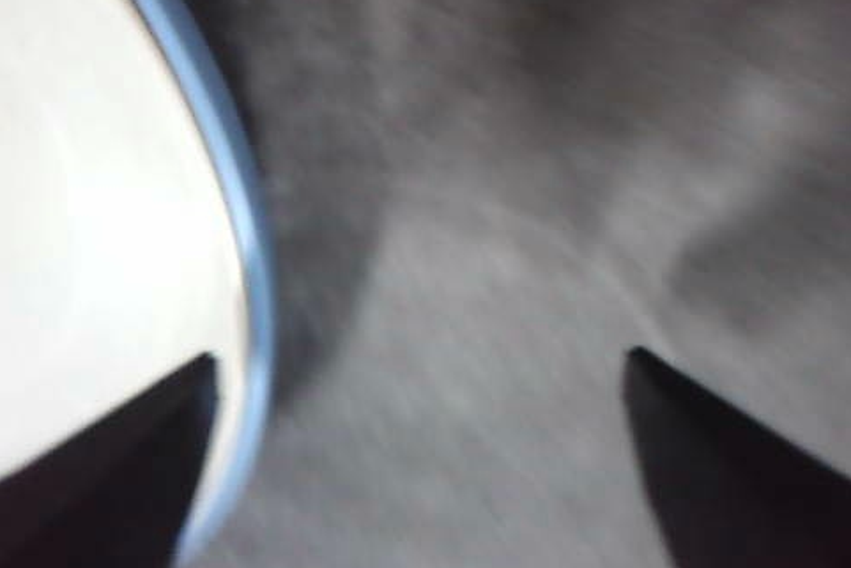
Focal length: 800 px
Prompt: relative position of the white plate at pixel (0, 204) wrt fingertips in gripper coords
Give it in centimetres. Answer in JSON. Count right and down and forward as positive.
Response: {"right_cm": -8.0, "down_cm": -1.4, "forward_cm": 3.6}

